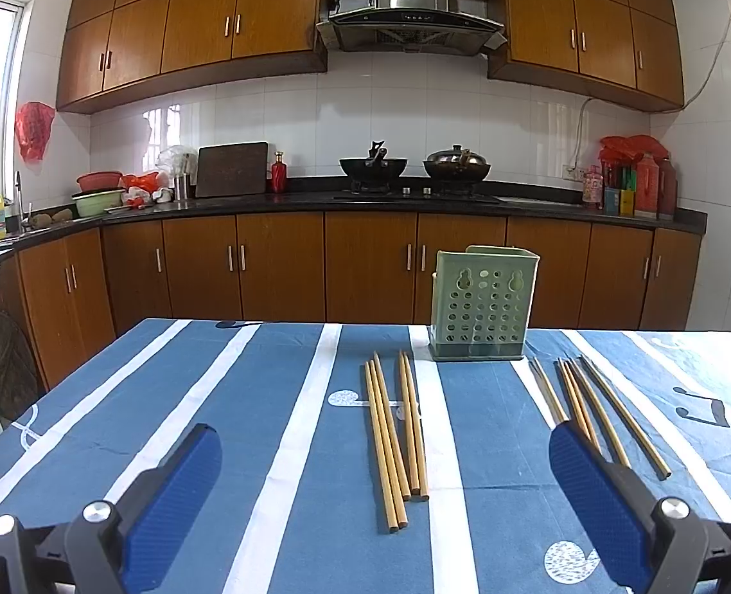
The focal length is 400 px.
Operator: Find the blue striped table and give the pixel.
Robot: x=196, y=413
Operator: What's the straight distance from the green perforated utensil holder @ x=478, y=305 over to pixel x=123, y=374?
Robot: 0.467 meters
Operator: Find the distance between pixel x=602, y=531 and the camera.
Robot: 0.069 meters
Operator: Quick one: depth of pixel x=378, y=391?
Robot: 0.417 meters
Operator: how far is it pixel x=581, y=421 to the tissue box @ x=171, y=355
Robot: not visible
